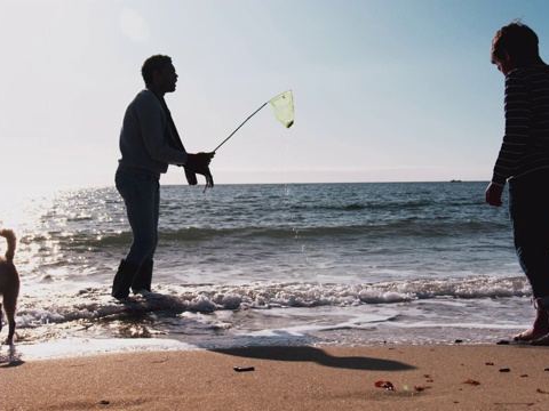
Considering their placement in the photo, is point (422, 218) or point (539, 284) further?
point (422, 218)

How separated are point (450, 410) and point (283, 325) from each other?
239 centimetres

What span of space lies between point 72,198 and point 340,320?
175ft

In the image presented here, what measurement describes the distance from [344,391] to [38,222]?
21.1 metres

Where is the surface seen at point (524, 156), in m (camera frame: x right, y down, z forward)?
(1.51, -0.29, 3.46)

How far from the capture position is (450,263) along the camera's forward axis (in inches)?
351

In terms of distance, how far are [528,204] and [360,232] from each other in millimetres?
11463

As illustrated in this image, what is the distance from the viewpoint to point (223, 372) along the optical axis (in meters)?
2.79

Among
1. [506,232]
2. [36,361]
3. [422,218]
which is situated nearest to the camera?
[36,361]

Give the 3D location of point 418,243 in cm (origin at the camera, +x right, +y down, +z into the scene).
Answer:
(308, 82, 1224)

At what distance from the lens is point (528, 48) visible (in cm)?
350

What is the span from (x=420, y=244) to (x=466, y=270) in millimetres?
3918

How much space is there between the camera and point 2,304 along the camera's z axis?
13.6ft

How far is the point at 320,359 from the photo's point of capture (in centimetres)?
315

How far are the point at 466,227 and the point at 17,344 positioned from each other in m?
14.3

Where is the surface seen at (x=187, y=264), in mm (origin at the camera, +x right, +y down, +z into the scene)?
(-1376, 926, 8942)

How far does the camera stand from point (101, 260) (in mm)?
9414

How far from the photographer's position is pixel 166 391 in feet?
8.07

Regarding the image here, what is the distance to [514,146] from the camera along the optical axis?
3385mm

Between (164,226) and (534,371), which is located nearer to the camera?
(534,371)

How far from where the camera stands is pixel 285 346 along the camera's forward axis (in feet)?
11.6

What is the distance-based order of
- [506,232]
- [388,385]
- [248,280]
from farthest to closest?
[506,232]
[248,280]
[388,385]

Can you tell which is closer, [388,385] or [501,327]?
[388,385]
